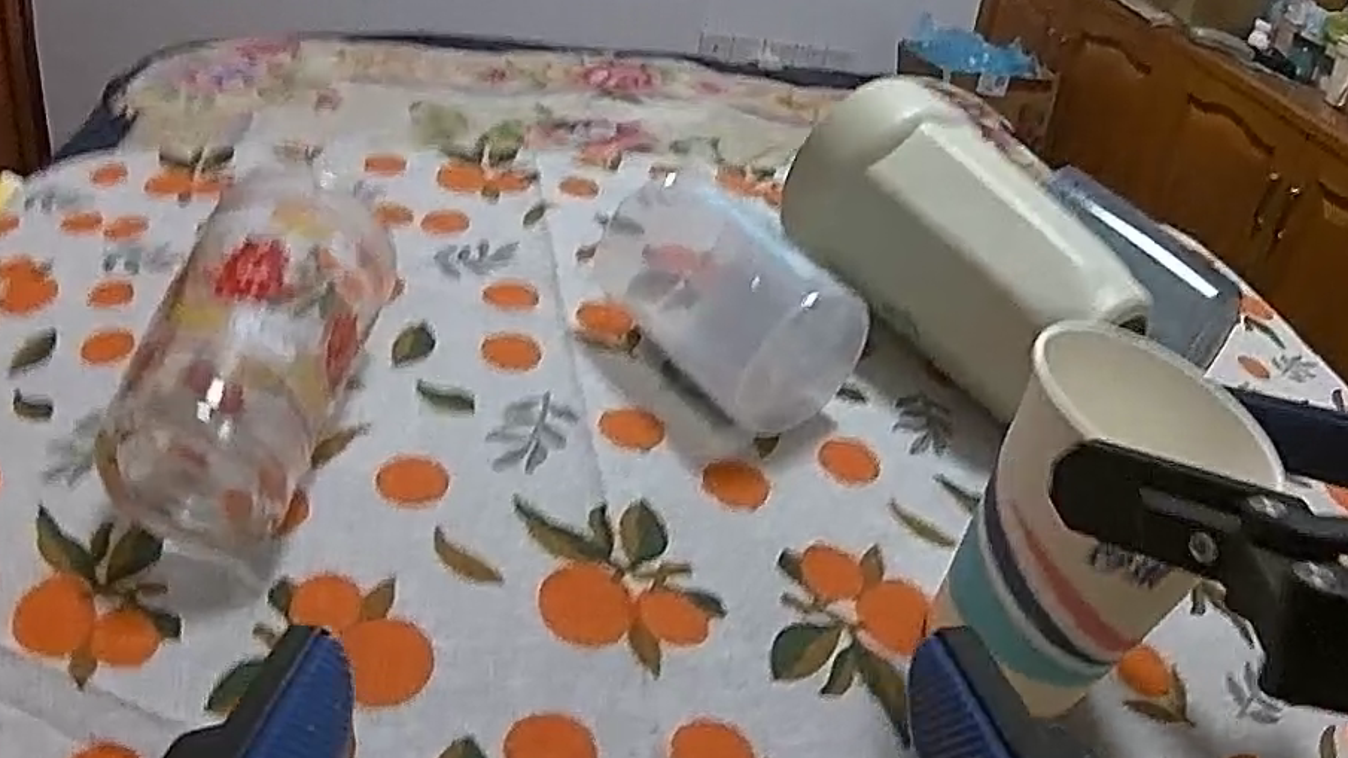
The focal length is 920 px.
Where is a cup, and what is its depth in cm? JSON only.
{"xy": [754, 320], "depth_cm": 27.2}
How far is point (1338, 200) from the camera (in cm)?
118.2
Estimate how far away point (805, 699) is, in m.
0.216
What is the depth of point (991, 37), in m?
2.196
